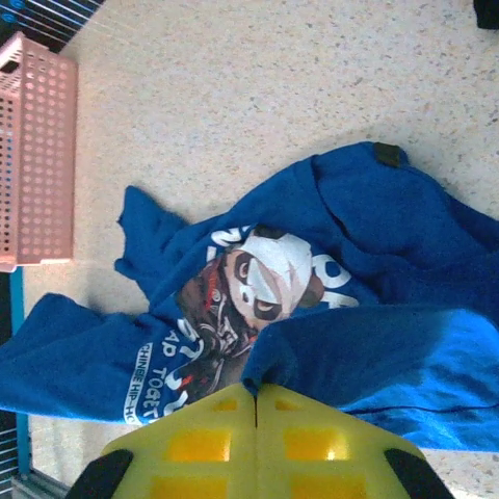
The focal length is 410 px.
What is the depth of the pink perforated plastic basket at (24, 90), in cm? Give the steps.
Actual span ≈ 31.8 cm
Opposite edges: (19, 264), (25, 37)
Span in pixels = √((25 - 19)² + (264 - 37)²) = 227 px
Depth = focal length × actual span / span in pixels = 410 × 31.8 / 227 = 57.4 cm
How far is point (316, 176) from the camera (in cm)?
30.0
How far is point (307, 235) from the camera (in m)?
0.307
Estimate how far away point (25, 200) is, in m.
0.568
